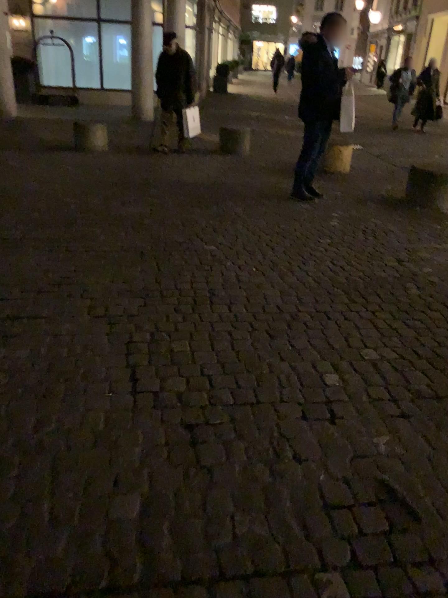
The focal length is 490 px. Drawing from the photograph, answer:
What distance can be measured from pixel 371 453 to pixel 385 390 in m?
0.45

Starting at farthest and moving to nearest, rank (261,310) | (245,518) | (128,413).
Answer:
(261,310) → (128,413) → (245,518)

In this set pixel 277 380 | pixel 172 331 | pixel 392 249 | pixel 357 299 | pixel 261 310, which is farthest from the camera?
pixel 392 249

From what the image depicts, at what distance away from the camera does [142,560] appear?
4.45ft

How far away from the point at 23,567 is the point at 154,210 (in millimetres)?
3658

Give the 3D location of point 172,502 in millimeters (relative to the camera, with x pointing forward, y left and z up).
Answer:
(1542, 157, -653)

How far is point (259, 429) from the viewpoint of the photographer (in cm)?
188

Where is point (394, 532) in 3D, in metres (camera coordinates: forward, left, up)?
(1.49, -0.52, -0.72)

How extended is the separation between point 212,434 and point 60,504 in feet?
1.89

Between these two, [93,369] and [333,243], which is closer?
[93,369]

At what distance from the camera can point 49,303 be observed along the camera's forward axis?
2766mm

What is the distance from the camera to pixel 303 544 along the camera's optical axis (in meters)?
1.43

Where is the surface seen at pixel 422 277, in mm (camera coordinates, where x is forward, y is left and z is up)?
(3434, -1383, 100)

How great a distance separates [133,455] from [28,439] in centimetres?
39

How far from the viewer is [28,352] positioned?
7.54 ft

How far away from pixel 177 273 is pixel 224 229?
3.60 ft

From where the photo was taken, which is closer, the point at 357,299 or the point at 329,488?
the point at 329,488

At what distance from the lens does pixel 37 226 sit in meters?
4.03

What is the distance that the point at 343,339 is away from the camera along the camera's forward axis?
2592mm

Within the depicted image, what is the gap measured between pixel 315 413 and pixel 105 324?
1184mm

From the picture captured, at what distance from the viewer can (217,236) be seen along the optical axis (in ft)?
13.3

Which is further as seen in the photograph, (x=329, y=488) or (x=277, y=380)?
(x=277, y=380)

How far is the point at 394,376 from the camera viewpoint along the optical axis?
7.51 feet
